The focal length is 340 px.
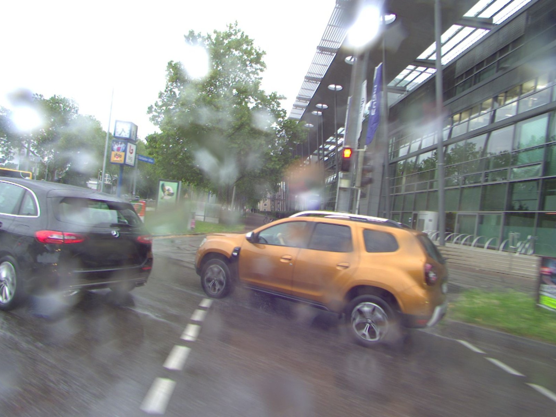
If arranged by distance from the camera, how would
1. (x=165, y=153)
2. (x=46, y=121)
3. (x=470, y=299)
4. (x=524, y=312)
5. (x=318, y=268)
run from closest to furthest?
(x=318, y=268)
(x=524, y=312)
(x=470, y=299)
(x=165, y=153)
(x=46, y=121)

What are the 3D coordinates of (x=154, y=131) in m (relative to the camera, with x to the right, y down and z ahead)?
(-10.97, -6.53, 30.28)

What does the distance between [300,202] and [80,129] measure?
43.2 m

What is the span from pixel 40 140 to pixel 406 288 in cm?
6849

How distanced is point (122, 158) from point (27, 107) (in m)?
51.1

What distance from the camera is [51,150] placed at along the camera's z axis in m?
61.4

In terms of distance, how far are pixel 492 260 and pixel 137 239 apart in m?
16.6

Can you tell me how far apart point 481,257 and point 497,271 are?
130cm

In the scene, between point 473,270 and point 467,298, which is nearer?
point 467,298

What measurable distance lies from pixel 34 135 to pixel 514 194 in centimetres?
6997

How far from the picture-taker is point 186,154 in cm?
3050

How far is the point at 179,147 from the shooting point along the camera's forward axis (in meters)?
28.5

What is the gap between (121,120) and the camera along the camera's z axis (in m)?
19.5

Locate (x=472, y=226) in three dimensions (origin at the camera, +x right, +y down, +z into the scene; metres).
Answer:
(14.94, 1.30, 26.62)

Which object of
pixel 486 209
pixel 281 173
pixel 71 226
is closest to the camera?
pixel 71 226

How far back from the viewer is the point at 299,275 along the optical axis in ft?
16.5

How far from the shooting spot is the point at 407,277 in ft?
14.2

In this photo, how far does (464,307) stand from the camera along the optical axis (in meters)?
6.33

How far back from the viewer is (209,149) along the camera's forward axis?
33426 mm

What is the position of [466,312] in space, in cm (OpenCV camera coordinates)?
(348, 184, 635)

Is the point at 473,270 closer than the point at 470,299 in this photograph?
No

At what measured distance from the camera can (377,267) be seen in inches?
179

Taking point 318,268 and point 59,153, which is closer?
point 318,268
